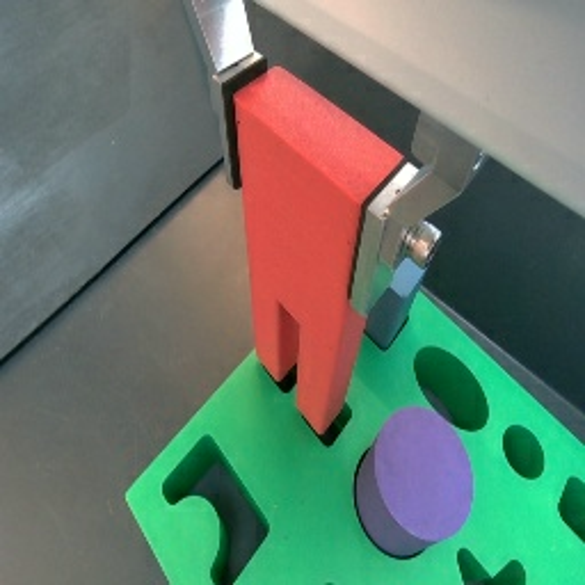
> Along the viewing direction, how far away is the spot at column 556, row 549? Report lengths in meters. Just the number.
0.210
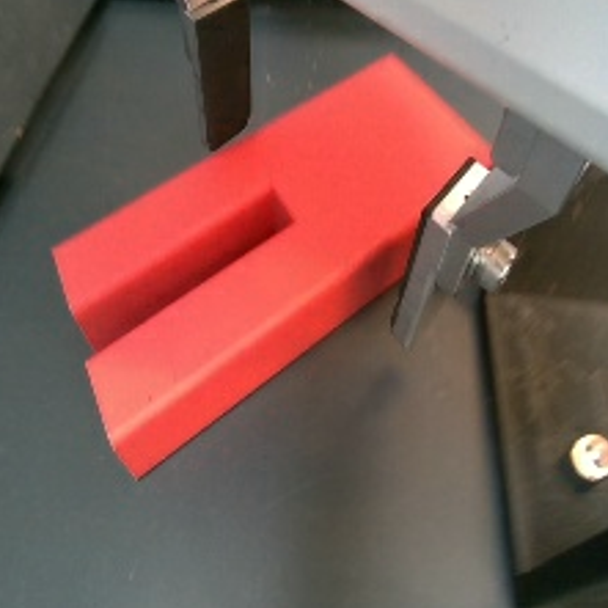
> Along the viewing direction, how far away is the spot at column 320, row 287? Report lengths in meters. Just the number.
0.137
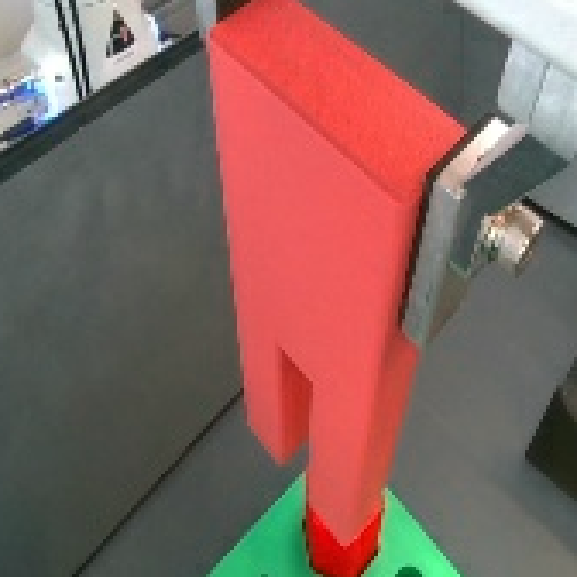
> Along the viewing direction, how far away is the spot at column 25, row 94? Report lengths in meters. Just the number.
0.616
